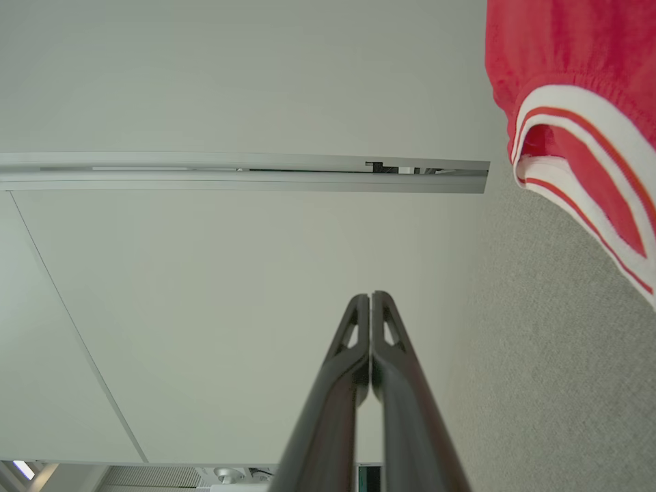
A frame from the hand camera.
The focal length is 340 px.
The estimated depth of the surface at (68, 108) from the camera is 0.707 m.
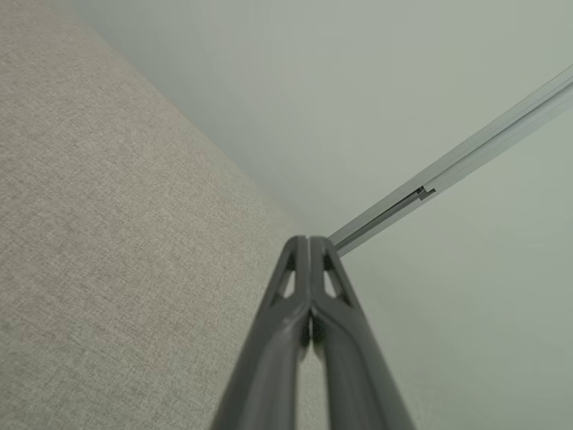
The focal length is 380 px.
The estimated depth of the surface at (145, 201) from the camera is 0.275 m.
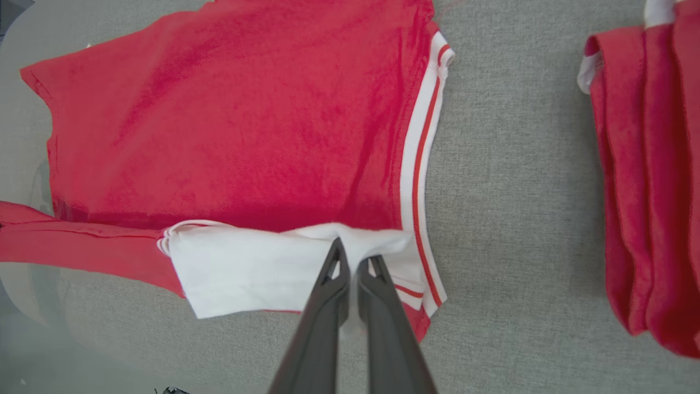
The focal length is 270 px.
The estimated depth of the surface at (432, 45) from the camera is 0.149 m.
